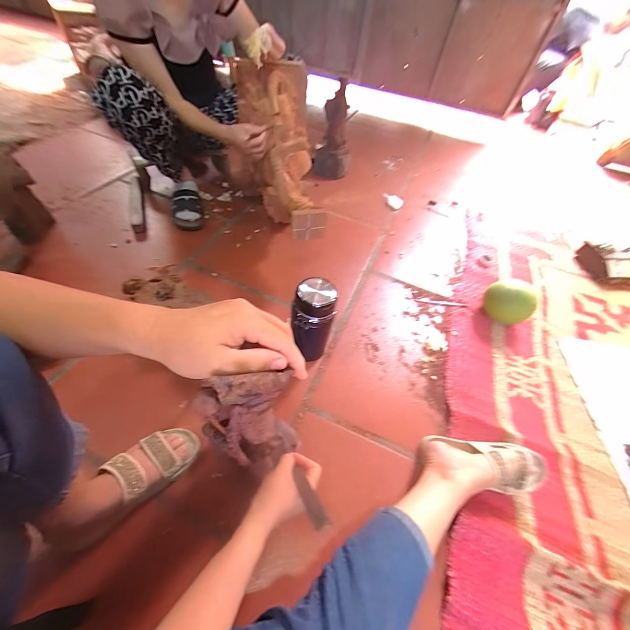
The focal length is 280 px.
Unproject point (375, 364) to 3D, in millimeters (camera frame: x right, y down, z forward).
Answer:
(156, 127, 731)

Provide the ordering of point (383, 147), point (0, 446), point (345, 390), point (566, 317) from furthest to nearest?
1. point (383, 147)
2. point (566, 317)
3. point (345, 390)
4. point (0, 446)

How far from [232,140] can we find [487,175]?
143.2 centimetres

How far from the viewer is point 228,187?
1.120 m

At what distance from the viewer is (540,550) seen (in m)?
0.497

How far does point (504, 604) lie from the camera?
0.465 m

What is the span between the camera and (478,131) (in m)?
1.689

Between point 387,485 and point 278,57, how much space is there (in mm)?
1031

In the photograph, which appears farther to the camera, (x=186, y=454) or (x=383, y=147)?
(x=383, y=147)

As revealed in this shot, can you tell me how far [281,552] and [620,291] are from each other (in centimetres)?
130.8

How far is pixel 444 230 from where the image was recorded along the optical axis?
1.114 meters

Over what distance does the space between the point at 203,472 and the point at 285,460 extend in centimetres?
21.0

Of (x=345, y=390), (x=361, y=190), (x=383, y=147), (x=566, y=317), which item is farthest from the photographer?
(x=383, y=147)

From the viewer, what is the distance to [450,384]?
0.711 metres

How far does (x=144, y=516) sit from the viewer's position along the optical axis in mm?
483

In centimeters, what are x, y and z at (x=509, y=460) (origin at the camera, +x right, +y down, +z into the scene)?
(36.4, 27.1, 53.3)

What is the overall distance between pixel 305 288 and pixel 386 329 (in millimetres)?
332

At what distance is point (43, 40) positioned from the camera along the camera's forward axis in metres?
1.579

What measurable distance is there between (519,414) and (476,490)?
0.943ft

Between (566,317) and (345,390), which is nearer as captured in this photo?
(345,390)

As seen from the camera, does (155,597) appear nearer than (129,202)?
Yes

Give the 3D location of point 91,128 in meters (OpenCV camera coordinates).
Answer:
(-0.961, -0.801, 1.224)

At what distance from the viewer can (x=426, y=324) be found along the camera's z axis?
832mm
